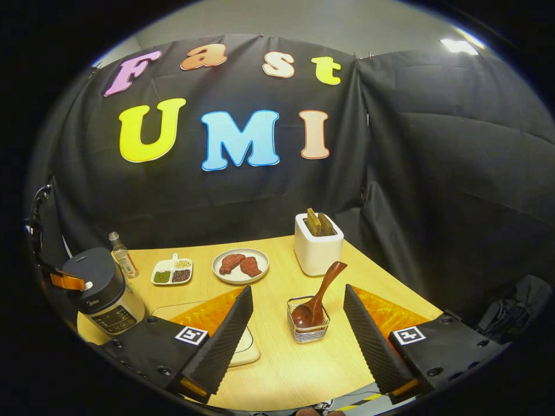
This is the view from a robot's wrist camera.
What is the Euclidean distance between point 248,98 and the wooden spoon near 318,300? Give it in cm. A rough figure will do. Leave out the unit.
91
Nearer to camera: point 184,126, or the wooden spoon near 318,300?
wooden spoon near 318,300
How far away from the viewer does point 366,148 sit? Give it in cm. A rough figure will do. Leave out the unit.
95
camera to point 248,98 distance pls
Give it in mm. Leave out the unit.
719
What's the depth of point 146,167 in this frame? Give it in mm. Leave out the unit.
643
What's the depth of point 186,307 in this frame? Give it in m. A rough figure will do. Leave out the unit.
0.41
